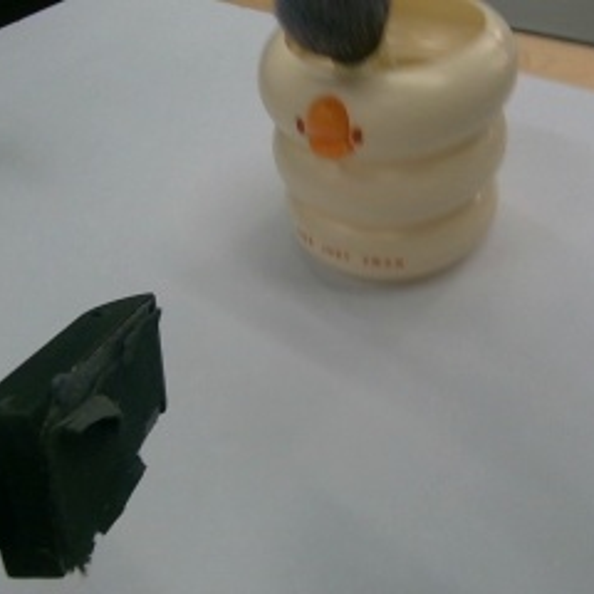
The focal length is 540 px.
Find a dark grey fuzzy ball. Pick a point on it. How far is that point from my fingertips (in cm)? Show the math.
Where the fingertips would meet: at (380, 327), depth: about 11.2 cm
Dark grey fuzzy ball: at (337, 28), depth: about 15.9 cm
Forward = object depth - fingertip depth = 15.9 - 11.2 = 4.7 cm
Right of the fingertips: about -0.9 cm
Down from the fingertips: about -8.6 cm
Total distance = sqrt(forward^2 + right^2 + down^2) = sqrt(4.7^2 + (-0.9)^2 + (-8.6)^2) = 9.8 cm
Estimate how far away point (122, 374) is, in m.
0.078
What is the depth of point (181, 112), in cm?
38.0
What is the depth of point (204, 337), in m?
0.244
